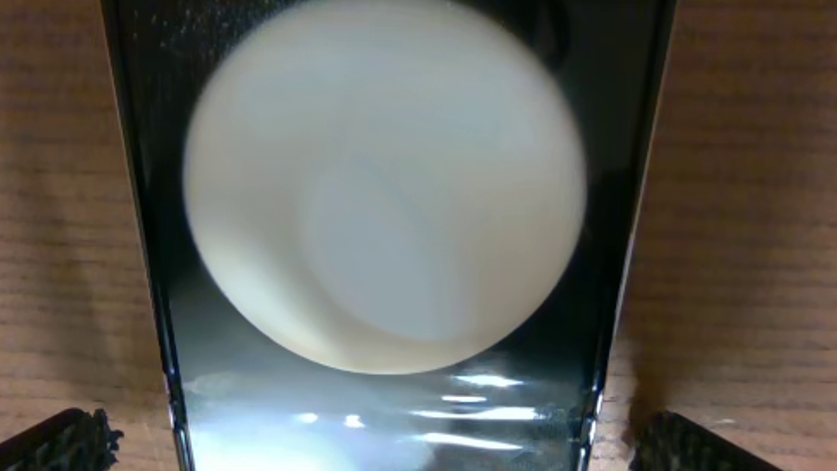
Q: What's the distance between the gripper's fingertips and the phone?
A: 4.7 centimetres away.
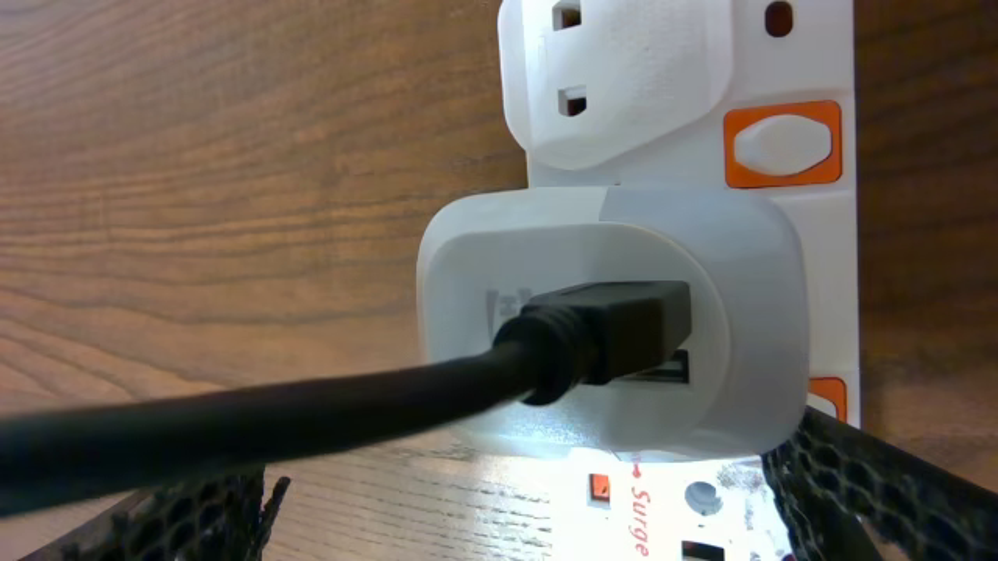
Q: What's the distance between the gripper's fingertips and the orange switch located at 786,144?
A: 8.2 centimetres away.
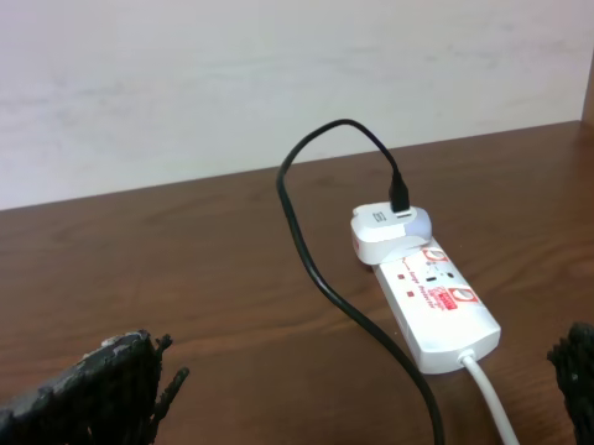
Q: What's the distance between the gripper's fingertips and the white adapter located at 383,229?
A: 24.9 centimetres away.
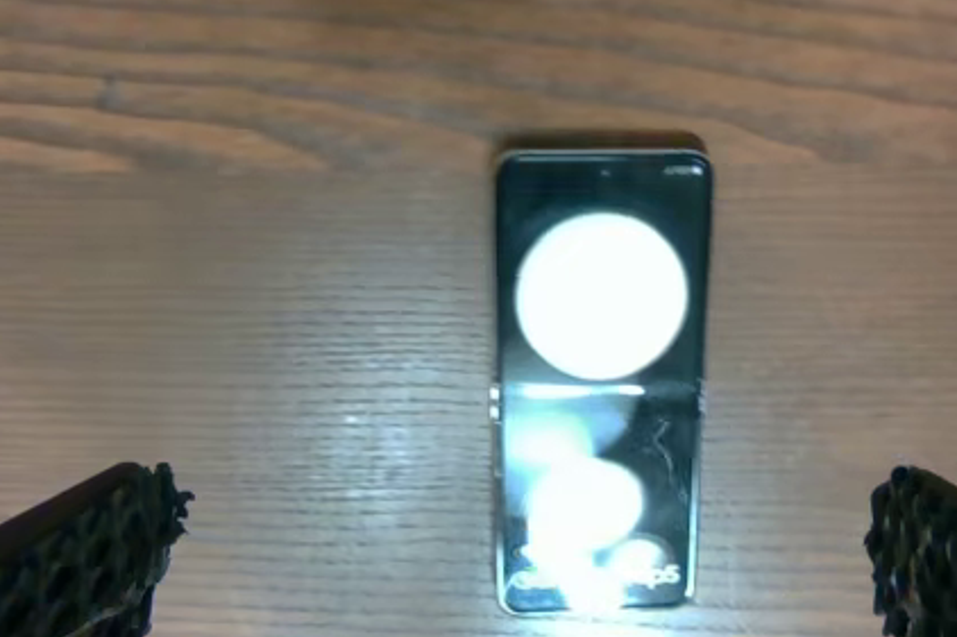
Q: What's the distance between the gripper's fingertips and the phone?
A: 15.0 centimetres away.
